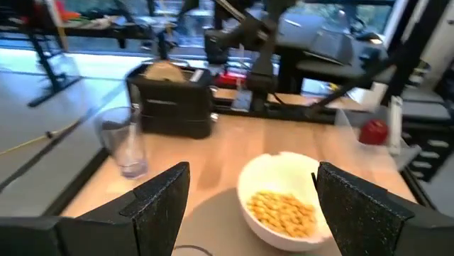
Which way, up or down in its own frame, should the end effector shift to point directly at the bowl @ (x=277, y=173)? Down.
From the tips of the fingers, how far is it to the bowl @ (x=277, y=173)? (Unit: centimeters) 37.2 centimeters.
